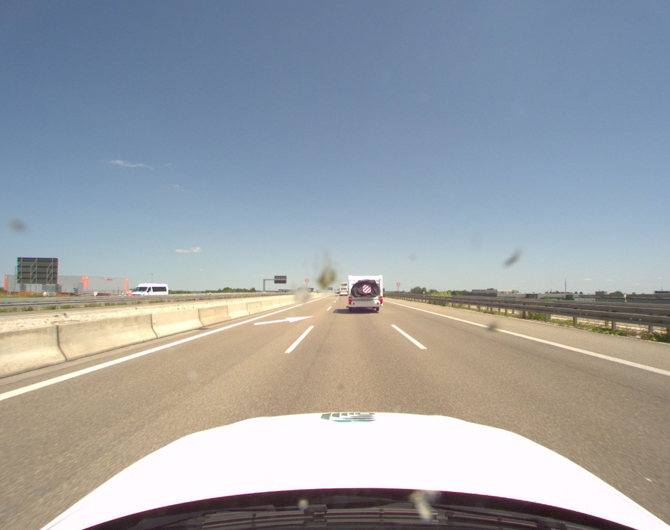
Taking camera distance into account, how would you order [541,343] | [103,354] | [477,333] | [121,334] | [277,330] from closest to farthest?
[103,354] → [541,343] → [121,334] → [477,333] → [277,330]

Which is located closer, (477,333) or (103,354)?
(103,354)

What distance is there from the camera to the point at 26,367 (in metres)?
6.50

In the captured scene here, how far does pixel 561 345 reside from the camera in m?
8.52

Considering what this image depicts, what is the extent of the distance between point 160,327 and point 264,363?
6293 mm

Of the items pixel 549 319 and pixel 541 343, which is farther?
pixel 549 319

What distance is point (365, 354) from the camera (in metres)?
7.60

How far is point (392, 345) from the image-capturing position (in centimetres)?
889

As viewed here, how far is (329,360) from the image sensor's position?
7.11 m

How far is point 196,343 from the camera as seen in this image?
9758mm

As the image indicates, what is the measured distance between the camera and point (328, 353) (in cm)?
789

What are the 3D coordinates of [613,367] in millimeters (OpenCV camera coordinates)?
(5318, 1924, 6044)

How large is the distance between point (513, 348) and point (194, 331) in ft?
35.9

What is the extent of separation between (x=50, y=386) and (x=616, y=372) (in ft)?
31.7

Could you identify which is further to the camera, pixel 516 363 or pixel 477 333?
pixel 477 333

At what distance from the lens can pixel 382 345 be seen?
8930 mm

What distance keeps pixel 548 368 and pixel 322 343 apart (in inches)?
220

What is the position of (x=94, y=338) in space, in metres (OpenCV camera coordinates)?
(-6.10, 1.86, 8.45)

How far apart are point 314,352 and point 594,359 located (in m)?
6.22

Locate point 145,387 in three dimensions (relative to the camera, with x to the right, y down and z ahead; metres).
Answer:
(-3.05, 1.95, 5.29)

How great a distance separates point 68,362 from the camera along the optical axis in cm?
733

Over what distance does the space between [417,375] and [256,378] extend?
284 cm

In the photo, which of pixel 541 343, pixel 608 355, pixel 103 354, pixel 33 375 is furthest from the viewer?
pixel 541 343
